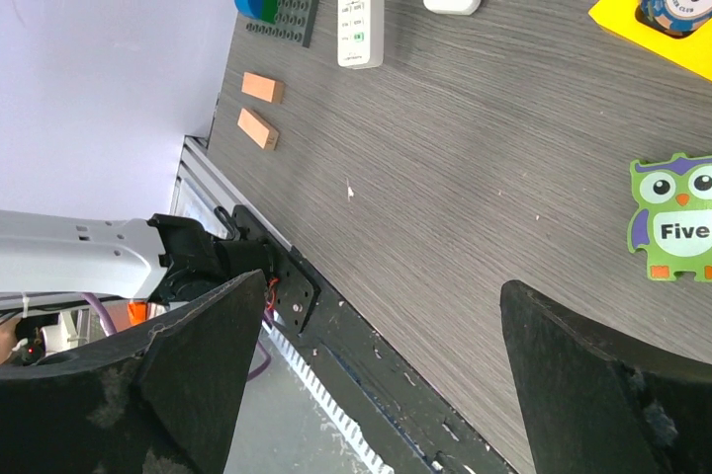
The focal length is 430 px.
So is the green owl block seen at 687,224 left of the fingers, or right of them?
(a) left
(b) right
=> b
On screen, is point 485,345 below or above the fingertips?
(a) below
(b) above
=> a
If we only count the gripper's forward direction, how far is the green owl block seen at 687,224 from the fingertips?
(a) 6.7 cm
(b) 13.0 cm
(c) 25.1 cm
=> a
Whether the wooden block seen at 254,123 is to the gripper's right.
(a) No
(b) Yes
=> a
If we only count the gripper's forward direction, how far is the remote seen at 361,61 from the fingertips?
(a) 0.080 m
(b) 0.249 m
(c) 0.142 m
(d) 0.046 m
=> b
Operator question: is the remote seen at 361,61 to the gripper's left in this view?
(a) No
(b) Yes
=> b
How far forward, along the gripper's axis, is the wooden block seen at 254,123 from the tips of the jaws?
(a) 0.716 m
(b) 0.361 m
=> b
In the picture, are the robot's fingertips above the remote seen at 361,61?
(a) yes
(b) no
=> b
